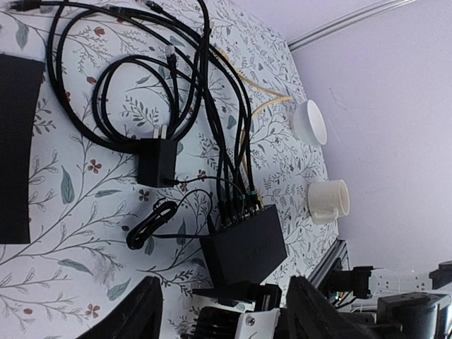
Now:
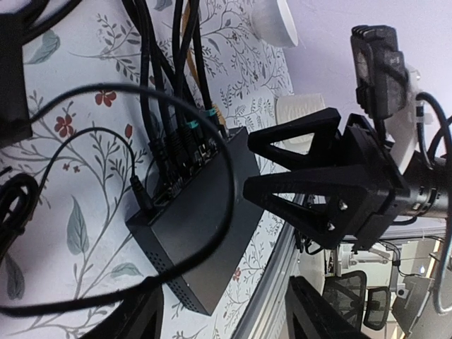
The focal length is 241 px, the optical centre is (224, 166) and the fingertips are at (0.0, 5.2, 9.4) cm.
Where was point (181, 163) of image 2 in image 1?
[232, 216]
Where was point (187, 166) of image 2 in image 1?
[235, 218]
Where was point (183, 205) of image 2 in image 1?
[231, 236]
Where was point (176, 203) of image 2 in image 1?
[227, 233]
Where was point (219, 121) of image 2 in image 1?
[258, 198]
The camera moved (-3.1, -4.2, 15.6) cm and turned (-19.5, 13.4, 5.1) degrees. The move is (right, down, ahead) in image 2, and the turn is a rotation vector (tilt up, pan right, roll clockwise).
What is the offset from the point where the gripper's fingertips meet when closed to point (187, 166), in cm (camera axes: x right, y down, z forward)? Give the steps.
In image 1: (235, 218)
Lens distortion: small
Without the rotation = (235, 218) rotated by (19.5, -13.4, -5.1) degrees = (179, 136)
Parallax in y = 136 - 166 = -30 px
Pixels from centre = 136 - 166 = -30 px
Depth = (focal length × move down - pixels from centre × move ahead) / parallax = (241 × (-4.2) - (-30) × 15.6) / (-30) = (-1012.2 - (-468)) / (-30) = -544.2 / (-30) = 18.1 cm
Right of the camera = (x - centre x) × depth / focal length = (187 - 224) × 18.1 / 241 = -2.8 cm
Down from the camera = (y - centre y) × depth / focal length = (166 - 166) × 18.1 / 241 = 0.0 cm
From the fingertips = (right, down, depth) - fingertips = (-2.8, 0.0, 18.1) - (0.0, 5.2, 9.4) = (-2.8, -5.2, 8.7) cm
Between the fingers? no
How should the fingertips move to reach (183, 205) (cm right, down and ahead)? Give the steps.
In image 1: (231, 236)
Lens distortion: small
Without the rotation = (231, 236) rotated by (19.5, -13.4, -5.1) degrees = (177, 154)
Parallax in y = 154 - 205 = -51 px
Pixels from centre = 154 - 166 = -12 px
Depth = (focal length × move down - pixels from centre × move ahead) / parallax = (241 × (-4.2) - (-12) × 15.6) / (-51) = (-1012.2 - (-187.2)) / (-51) = -825 / (-51) = 16.2 cm
Right of the camera = (x - centre x) × depth / focal length = (183 - 224) × 16.2 / 241 = -2.8 cm
Down from the camera = (y - centre y) × depth / focal length = (205 - 166) × 16.2 / 241 = 2.6 cm
From the fingertips = (right, down, depth) - fingertips = (-2.8, 2.6, 16.2) - (0.0, 5.2, 9.4) = (-2.8, -2.6, 6.8) cm
Between the fingers? no
